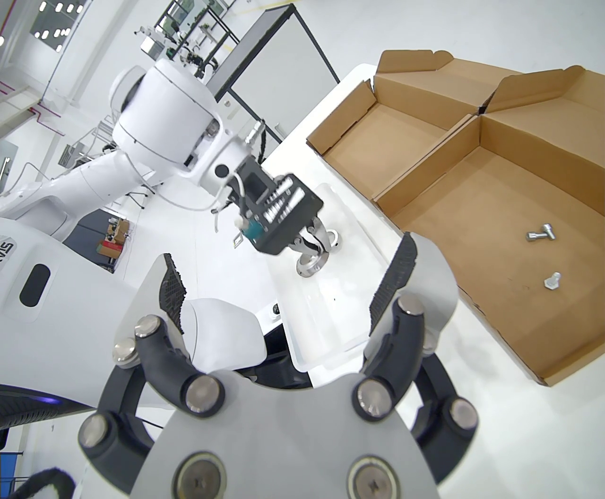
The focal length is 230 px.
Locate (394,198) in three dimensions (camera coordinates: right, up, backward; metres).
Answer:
(0.195, 0.078, -0.403)

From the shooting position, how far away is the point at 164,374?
0.065 metres

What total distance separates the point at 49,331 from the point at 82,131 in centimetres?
742.5

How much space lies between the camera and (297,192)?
0.175 metres

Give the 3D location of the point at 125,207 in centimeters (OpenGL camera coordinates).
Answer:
(-391.5, 81.8, -547.6)

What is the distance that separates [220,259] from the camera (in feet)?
7.924

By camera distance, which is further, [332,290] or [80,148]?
[80,148]

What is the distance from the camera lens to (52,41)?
4.250 metres

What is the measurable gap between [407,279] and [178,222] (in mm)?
4101

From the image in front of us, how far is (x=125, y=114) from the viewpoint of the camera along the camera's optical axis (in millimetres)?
219

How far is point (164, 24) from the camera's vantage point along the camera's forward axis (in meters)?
4.299

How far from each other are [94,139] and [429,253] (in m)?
7.268

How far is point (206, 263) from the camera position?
2576 millimetres

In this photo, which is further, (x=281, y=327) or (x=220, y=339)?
(x=281, y=327)

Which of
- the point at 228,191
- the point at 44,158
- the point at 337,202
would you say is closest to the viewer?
the point at 228,191

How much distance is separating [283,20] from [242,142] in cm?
88.8

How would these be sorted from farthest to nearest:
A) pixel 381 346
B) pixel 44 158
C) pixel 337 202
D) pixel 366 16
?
pixel 44 158, pixel 366 16, pixel 337 202, pixel 381 346

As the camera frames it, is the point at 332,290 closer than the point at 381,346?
No

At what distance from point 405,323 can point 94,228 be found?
21.183ft

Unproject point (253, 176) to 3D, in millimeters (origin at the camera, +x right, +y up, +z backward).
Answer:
(-35, 65, -230)

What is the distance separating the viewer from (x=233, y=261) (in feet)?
7.263

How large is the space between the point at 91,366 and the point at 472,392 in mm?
533

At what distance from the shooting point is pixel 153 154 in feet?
0.761
